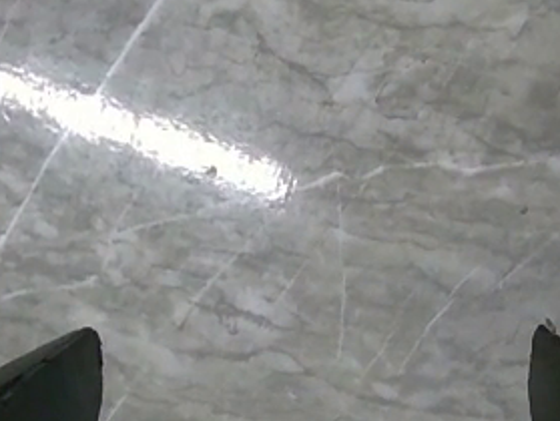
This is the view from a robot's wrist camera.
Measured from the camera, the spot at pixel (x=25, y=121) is 0.299 m away.
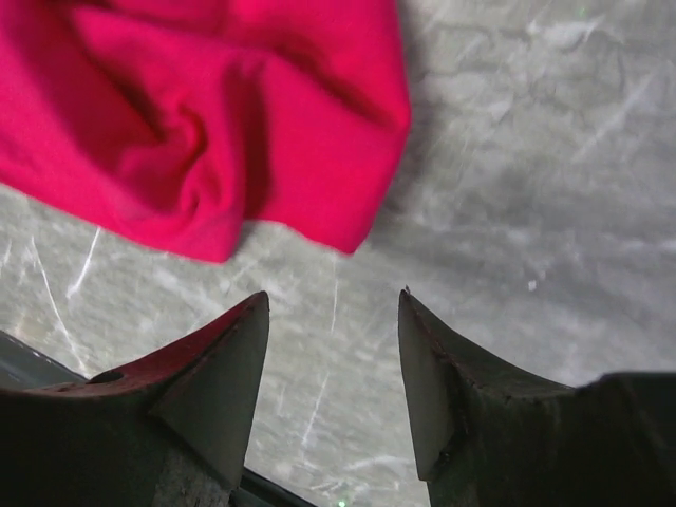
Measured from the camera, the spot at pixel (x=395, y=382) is 0.217 m away.
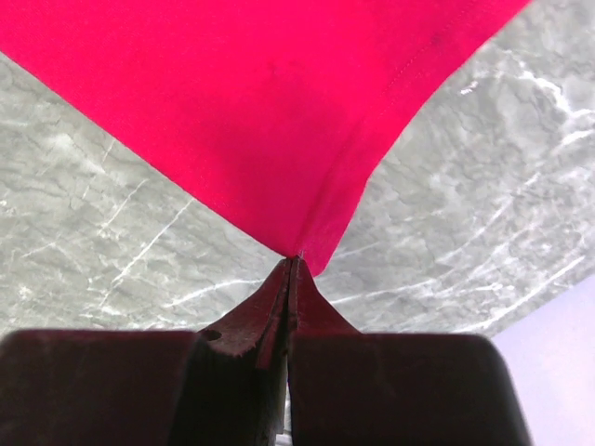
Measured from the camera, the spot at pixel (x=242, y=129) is 0.158 m away.
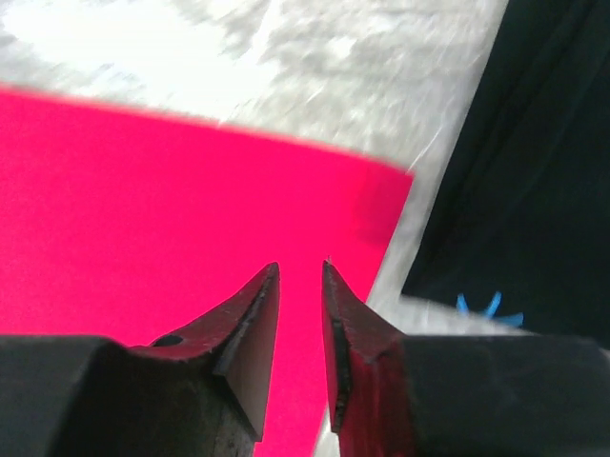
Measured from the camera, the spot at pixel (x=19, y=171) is 0.191 m away.
